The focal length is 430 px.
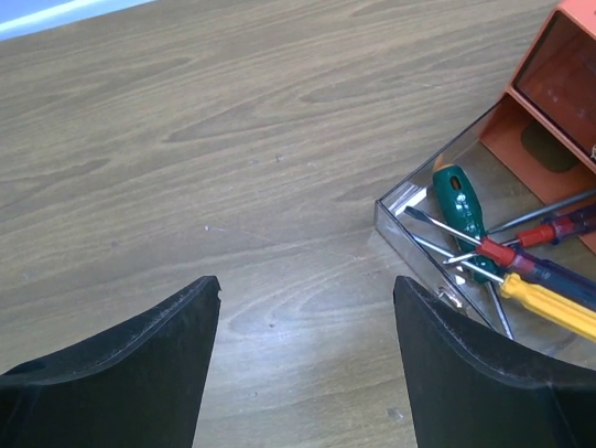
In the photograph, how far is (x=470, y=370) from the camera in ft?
0.236

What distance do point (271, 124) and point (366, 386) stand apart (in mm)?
222

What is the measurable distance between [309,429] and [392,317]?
10.0 centimetres

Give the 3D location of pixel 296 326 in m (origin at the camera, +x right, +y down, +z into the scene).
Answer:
(-0.001, 0.077, 0.323)

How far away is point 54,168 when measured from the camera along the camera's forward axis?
384mm

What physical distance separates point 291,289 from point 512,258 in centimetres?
15.9

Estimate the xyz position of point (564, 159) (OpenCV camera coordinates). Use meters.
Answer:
(0.206, -0.050, 0.321)

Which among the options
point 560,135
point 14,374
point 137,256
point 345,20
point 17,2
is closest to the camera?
point 14,374

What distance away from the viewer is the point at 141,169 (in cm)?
37.2

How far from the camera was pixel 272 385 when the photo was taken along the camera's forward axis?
31.5 cm

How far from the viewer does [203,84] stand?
0.385 m

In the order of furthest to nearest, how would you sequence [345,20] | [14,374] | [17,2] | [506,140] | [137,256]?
[17,2]
[345,20]
[137,256]
[506,140]
[14,374]

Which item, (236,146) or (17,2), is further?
(17,2)

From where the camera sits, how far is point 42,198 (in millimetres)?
378

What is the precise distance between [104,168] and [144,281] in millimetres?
108

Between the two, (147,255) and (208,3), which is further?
(208,3)

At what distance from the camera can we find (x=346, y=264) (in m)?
0.330

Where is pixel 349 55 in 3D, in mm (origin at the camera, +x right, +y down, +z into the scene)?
(45, -146, 374)

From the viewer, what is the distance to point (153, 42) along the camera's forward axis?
0.403 m

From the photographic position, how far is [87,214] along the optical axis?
0.369 m

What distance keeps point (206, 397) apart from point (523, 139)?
0.312 m

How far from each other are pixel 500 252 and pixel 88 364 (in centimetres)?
26.8

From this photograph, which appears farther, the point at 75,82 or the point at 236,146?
the point at 75,82
